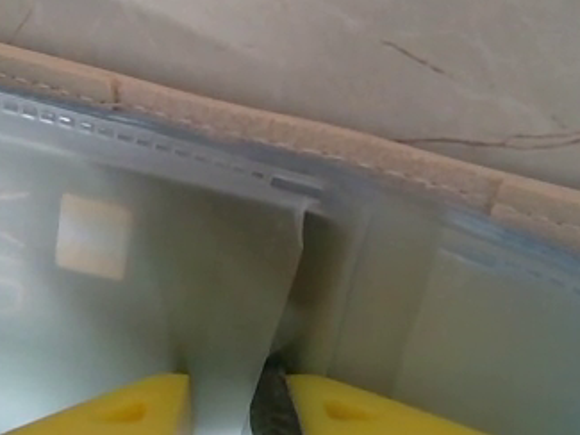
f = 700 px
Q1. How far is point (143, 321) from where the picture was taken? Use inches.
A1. roughly 3.5 in

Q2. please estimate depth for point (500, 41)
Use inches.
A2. roughly 2.7 in

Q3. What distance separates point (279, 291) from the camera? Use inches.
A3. roughly 3.3 in

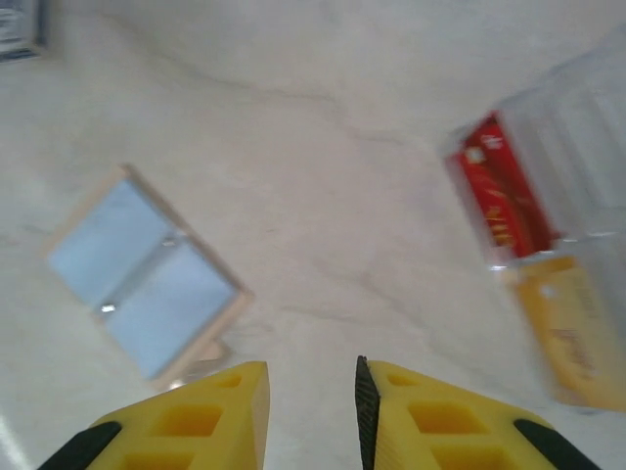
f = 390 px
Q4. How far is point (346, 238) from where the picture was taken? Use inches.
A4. roughly 11.5 in

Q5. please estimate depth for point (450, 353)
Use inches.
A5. roughly 10.8 in

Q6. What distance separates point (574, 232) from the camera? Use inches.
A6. roughly 8.7 in

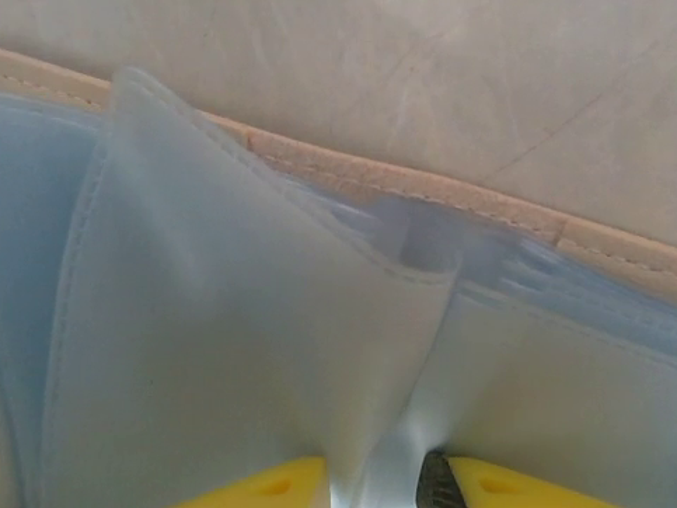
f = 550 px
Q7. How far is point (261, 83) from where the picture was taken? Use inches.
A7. roughly 3.1 in

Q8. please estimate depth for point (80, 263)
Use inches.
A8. roughly 3.9 in

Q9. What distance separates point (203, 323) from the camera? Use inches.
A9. roughly 3.7 in

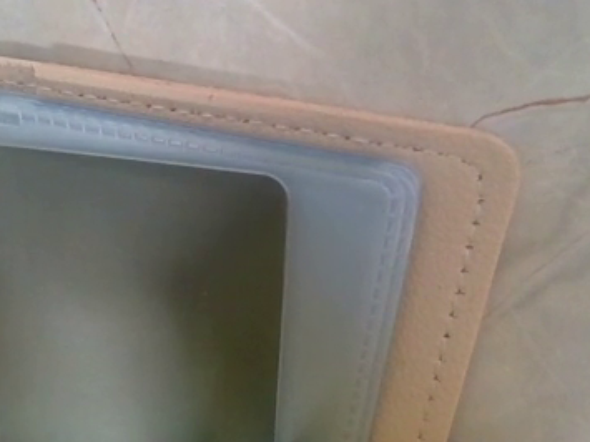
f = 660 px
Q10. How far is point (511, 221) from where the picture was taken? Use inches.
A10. roughly 3.0 in

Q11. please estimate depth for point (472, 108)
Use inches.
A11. roughly 2.9 in

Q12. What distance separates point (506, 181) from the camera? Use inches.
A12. roughly 2.9 in

